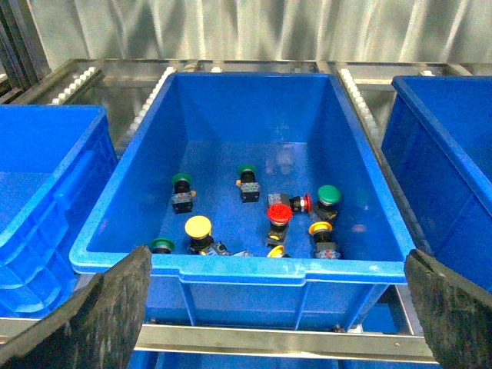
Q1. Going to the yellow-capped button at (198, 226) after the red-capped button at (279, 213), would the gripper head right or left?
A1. left

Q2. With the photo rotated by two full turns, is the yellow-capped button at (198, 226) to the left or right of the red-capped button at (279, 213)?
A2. left

